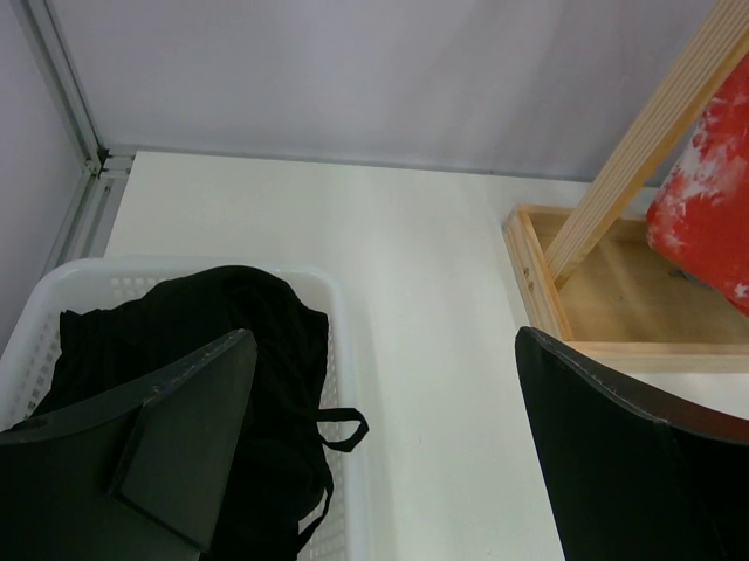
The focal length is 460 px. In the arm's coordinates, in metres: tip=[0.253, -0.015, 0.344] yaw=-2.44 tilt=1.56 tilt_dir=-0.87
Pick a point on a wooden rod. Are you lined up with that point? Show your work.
Wooden rod: pixel (719, 43)
Going straight down, the gripper lands at: (327, 518)
Error right in the picture ~ 0.260 m
Error up in the picture ~ 0.287 m
Picture right, in the arm's axes = (cos(yaw), sin(yaw)) = (cos(-2.44), sin(-2.44)) = (-0.764, -0.645)
Picture up, in the arm's axes = (-sin(yaw), cos(yaw)) = (0.645, -0.764)
Move = error right * picture right + error up * picture up = 0.260 * (-0.764, -0.645) + 0.287 * (0.645, -0.764) = (-0.014, -0.387) m
New position = tip + move = (0.253, -0.015) + (-0.014, -0.387) = (0.239, -0.402) m
Distance to move = sqrt((-0.014)**2 + (-0.387)**2) = 0.387 m
Lined up (within 0.02 m)? 0.387 >= 0.02, so no
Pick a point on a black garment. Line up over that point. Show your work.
Black garment: pixel (279, 478)
Going straight down, the gripper lands at: (327, 518)
Error right in the picture ~ -0.038 m
Error up in the picture ~ 0.012 m
Picture right, in the arm's axes = (cos(yaw), sin(yaw)) = (cos(-2.44), sin(-2.44)) = (-0.764, -0.645)
Picture up, in the arm's axes = (-sin(yaw), cos(yaw)) = (0.645, -0.764)
Move = error right * picture right + error up * picture up = -0.038 * (-0.764, -0.645) + 0.012 * (0.645, -0.764) = (0.037, 0.015) m
New position = tip + move = (0.253, -0.015) + (0.037, 0.015) = (0.290, 0.000) m
Distance to move = sqrt(0.037**2 + 0.015**2) = 0.040 m
Lined up to begin with (within 0.02 m)? 0.040 >= 0.02, so no
